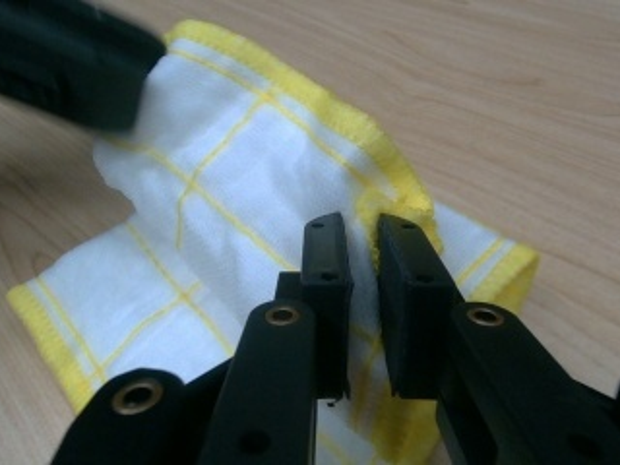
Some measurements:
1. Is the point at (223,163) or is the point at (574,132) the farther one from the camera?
The point at (574,132).
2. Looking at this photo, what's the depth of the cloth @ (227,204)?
0.106 metres.
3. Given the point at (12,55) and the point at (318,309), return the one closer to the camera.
The point at (318,309).
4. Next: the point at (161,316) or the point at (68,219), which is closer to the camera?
The point at (161,316).
